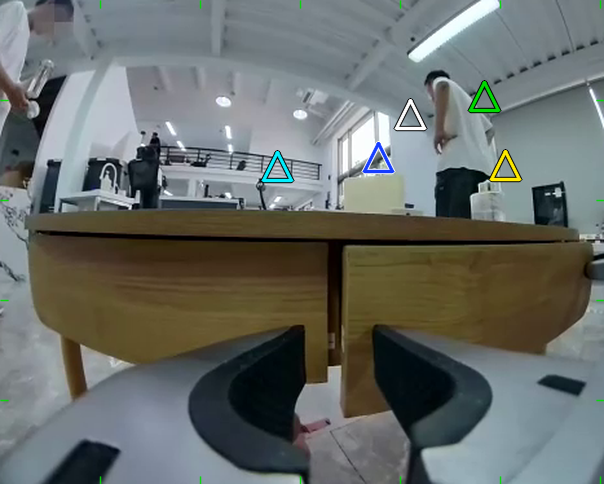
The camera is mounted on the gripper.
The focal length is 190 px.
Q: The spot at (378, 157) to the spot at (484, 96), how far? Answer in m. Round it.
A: 3.1
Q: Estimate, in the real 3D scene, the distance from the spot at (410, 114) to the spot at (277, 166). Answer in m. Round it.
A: 4.1
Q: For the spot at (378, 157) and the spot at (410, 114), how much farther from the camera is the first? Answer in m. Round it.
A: 2.0
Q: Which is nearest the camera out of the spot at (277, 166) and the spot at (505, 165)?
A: spot at (505, 165)
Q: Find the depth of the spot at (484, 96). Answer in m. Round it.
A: 1.8
